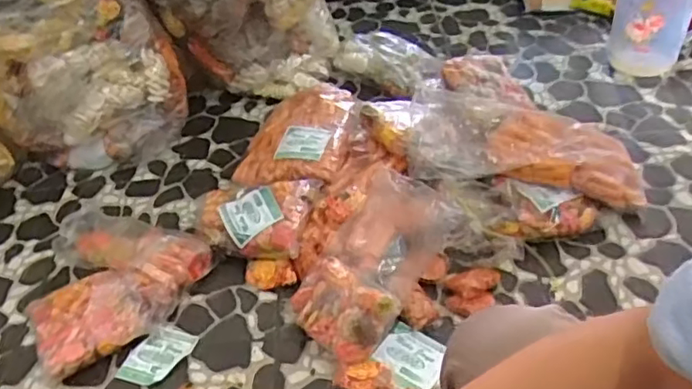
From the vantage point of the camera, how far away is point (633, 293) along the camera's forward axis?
835mm

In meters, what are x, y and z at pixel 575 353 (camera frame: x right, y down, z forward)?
(0.127, 0.088, 0.333)

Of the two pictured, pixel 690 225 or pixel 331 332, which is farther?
pixel 690 225

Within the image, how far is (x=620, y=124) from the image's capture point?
107.0 centimetres

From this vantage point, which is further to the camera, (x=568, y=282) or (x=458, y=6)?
(x=458, y=6)

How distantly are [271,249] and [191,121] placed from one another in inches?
16.35

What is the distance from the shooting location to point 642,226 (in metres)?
0.93

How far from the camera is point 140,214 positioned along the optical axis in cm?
107.8

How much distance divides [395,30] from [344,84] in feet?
0.61

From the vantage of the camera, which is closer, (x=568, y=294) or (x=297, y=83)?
(x=568, y=294)

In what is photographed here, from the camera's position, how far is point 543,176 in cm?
92.4

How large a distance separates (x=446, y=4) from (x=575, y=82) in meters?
0.42

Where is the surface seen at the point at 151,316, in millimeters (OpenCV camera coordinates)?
(-281, 176, 861)

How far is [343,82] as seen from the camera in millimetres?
1315

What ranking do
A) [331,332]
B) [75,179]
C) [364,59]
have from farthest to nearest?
[364,59] → [75,179] → [331,332]

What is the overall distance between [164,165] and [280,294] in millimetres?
400

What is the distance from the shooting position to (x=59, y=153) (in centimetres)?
110.8

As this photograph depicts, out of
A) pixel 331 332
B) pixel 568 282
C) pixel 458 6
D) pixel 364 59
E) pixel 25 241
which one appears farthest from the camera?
pixel 458 6

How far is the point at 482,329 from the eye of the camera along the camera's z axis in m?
0.41

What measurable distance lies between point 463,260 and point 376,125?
0.29 metres

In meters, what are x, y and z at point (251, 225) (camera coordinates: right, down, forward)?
(-0.147, 0.048, 0.921)

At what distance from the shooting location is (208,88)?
4.174 feet

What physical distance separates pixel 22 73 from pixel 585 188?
92.9cm
